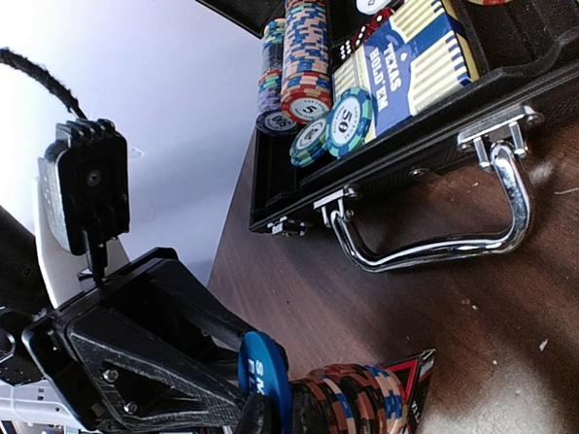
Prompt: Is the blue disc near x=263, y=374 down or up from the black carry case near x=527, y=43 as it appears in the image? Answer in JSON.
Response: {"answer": "down"}

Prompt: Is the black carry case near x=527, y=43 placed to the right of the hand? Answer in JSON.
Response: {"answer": true}

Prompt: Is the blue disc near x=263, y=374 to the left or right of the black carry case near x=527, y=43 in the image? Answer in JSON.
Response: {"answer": "left"}

